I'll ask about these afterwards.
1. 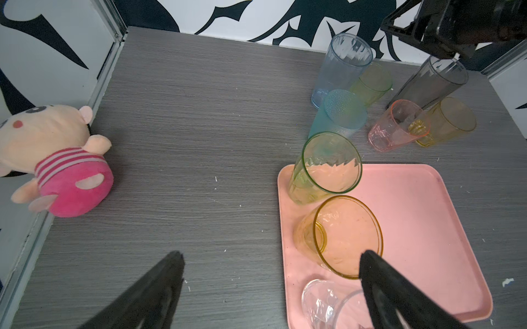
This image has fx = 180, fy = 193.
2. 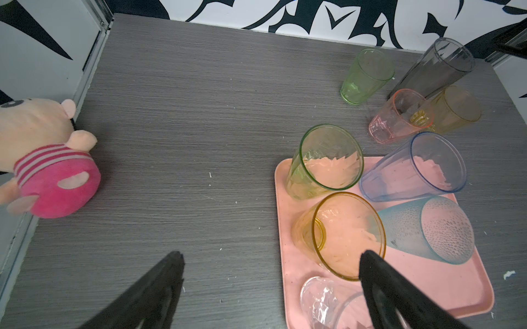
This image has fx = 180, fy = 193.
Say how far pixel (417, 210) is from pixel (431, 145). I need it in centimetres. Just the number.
10

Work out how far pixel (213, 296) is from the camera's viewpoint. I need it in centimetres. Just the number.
27

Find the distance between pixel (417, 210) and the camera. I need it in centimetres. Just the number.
25

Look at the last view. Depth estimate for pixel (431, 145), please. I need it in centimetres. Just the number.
27

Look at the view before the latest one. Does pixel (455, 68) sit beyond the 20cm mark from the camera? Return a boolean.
true

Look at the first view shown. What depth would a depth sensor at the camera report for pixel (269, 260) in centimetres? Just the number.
31

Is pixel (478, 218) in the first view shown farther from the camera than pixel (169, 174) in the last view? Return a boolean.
true

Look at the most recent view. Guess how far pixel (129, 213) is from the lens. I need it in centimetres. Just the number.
30

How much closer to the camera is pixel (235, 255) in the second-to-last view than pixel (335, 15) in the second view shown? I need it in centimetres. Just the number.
20

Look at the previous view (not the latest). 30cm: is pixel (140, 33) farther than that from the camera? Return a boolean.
true

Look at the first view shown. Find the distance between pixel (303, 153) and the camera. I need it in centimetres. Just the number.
24

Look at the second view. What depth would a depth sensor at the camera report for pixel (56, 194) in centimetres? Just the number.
23

